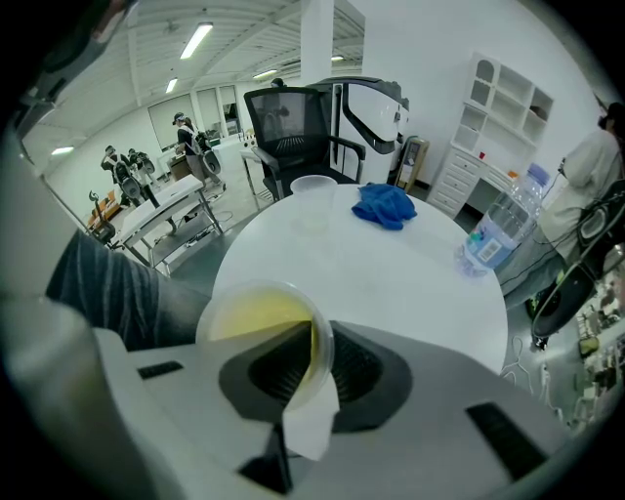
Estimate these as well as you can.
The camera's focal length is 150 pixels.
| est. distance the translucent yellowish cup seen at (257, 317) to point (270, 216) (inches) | 8.1 |
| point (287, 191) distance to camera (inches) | 29.5 |
